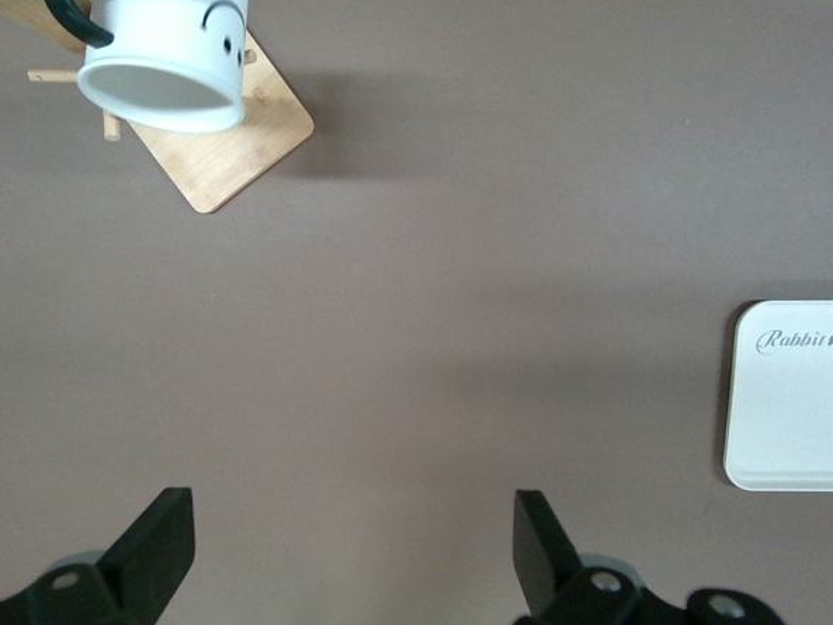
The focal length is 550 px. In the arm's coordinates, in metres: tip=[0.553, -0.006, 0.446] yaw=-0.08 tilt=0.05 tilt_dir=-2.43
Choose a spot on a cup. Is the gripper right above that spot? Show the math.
Cup: pixel (166, 55)
Spot straight below the gripper: (392, 320)
Error right in the image ≈ -0.110 m
Error up in the image ≈ 0.187 m
Image right, in the arm's axes = (cos(yaw), sin(yaw)) = (cos(-0.08), sin(-0.08)) = (0.997, -0.080)
Image up, in the arm's axes = (-sin(yaw), cos(yaw)) = (0.080, 0.997)
Move = error right × image right + error up × image up = -0.110 × (0.997, -0.080) + 0.187 × (0.080, 0.997) = (-0.095, 0.195) m
Goal = tip + move = (0.553, -0.006) + (-0.095, 0.195) = (0.458, 0.189) m
Length of the move = √((-0.095)² + 0.195²) = 0.217 m
Lined up (within 0.02 m)? 0.217 ≥ 0.02, so no
